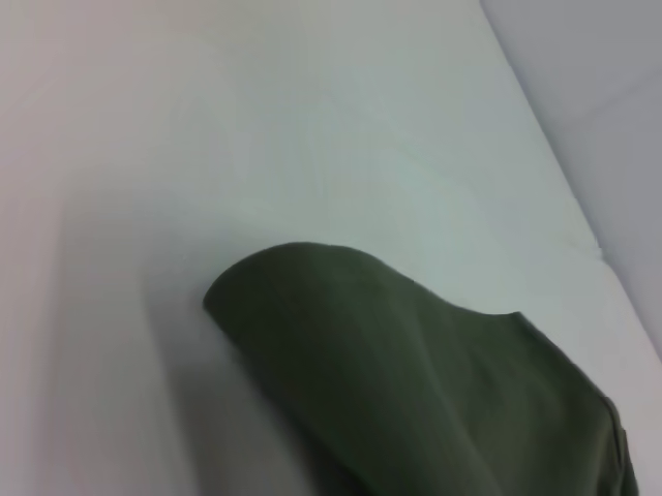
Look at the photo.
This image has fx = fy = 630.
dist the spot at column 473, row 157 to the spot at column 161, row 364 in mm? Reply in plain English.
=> The spot at column 161, row 364 lies at a distance from the spot at column 473, row 157 of about 454mm.
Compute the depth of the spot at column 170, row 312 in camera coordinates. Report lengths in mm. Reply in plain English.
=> Looking through the camera, the spot at column 170, row 312 is about 230mm away.
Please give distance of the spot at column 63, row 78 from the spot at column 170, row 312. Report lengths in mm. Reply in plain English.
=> The 3D distance between the spot at column 63, row 78 and the spot at column 170, row 312 comes to 103mm.
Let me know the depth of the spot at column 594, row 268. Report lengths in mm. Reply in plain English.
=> Along the camera's viewing axis, the spot at column 594, row 268 is 743mm out.
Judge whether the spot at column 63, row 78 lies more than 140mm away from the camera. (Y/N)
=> Y
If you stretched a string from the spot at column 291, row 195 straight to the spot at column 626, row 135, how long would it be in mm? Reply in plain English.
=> The segment joining the spot at column 291, row 195 and the spot at column 626, row 135 has a length of 664mm.
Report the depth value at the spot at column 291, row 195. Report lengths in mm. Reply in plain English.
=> Relative to the camera, the spot at column 291, row 195 sits at a depth of 329mm.
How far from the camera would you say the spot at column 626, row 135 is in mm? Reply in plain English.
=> The spot at column 626, row 135 is at a depth of 834mm.
